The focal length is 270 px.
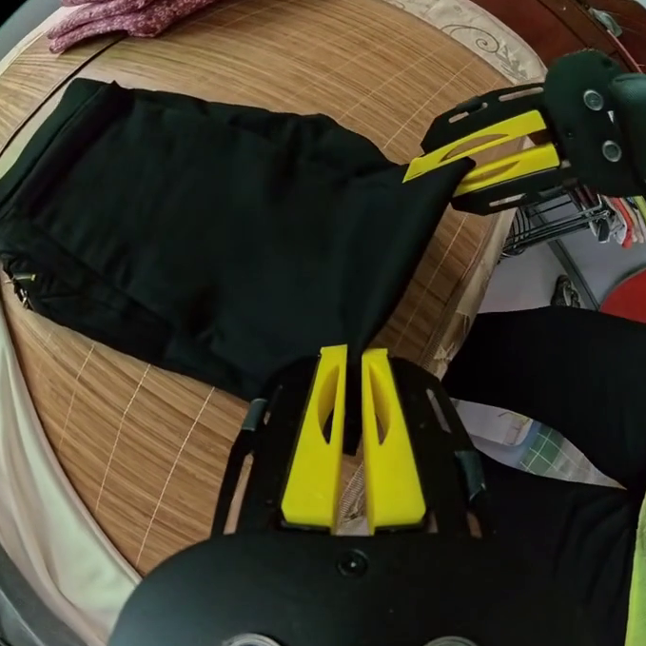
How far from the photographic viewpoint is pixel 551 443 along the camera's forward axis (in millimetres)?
372

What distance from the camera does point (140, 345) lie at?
0.655 ft

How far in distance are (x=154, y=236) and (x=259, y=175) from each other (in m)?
0.11

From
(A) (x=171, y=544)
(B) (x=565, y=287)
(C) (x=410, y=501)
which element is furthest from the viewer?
(B) (x=565, y=287)

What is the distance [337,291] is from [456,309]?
5.53 inches

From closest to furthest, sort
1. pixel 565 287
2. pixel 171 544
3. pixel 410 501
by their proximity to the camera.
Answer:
pixel 410 501
pixel 171 544
pixel 565 287

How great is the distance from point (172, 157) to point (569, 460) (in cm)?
82.7

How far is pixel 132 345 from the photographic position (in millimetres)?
198

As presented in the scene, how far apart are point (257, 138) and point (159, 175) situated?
0.320ft

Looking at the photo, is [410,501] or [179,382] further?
[179,382]

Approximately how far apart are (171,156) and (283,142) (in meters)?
0.11

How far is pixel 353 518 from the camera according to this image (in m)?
0.23

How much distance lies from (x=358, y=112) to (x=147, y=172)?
242 mm

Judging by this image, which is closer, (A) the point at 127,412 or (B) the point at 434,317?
(A) the point at 127,412

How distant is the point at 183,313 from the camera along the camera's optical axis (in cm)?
20.9

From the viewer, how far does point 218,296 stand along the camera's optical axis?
0.711ft

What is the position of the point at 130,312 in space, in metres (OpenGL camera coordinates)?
(-0.164, 0.013, -0.198)

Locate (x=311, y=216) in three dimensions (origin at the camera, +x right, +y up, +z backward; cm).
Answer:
(-1.1, 9.6, -23.5)

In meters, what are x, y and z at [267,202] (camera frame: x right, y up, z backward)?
(-0.050, 0.108, -0.228)

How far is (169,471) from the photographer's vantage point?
204 millimetres

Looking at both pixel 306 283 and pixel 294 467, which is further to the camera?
pixel 306 283

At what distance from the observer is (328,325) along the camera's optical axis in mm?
231

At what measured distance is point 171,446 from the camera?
206mm
